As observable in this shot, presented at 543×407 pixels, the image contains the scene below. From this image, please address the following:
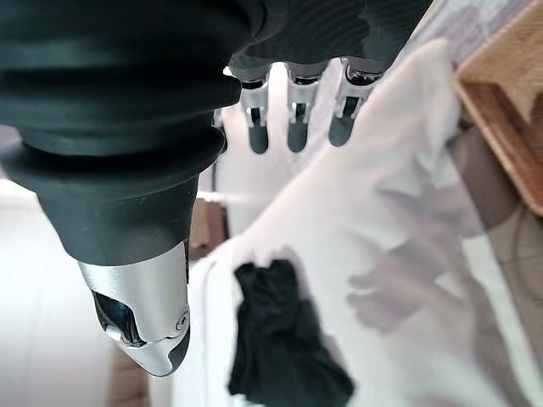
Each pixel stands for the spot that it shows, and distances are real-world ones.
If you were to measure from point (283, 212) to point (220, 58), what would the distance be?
52.7 cm

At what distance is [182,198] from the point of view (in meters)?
0.068

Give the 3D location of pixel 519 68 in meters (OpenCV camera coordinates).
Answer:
(0.437, -0.248, 0.446)

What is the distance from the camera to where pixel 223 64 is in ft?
0.200

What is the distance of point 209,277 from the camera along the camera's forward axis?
969 mm

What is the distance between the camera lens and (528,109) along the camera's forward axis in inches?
17.98

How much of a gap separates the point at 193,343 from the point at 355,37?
114.5 centimetres

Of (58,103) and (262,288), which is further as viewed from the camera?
(262,288)

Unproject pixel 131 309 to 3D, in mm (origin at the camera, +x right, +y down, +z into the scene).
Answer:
(-33, 25, 70)

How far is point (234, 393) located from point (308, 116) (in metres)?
0.496

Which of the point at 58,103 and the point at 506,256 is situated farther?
the point at 506,256

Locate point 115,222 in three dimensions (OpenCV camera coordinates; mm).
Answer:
(-33, 2, 61)

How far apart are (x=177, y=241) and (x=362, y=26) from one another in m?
0.085

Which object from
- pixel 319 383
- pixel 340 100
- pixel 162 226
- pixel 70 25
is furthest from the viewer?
pixel 319 383

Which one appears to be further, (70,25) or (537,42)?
(537,42)

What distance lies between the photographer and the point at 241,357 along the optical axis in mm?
502

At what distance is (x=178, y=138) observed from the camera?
61 millimetres

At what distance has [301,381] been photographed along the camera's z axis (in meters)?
0.407

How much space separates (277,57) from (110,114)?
0.070 m

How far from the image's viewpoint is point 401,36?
0.091 metres

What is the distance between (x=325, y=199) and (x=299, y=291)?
6.79 inches

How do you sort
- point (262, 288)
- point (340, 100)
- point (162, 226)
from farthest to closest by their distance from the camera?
point (262, 288) → point (340, 100) → point (162, 226)

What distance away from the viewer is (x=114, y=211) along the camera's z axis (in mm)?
60
